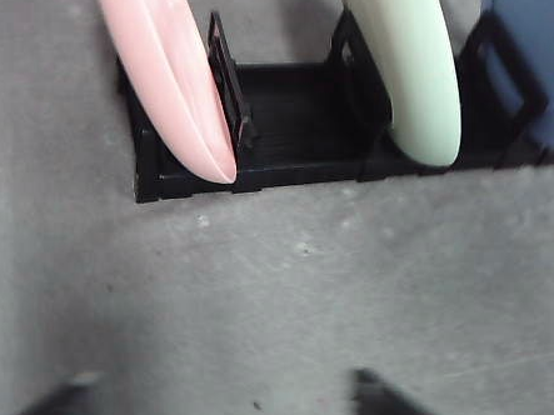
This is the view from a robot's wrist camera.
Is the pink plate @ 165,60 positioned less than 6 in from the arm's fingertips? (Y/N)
N

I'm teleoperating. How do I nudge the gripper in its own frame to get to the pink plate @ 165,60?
Left by 0.029 m / up by 0.062 m / forward by 0.186 m

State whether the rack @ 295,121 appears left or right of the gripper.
Right

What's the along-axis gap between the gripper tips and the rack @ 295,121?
0.371 m

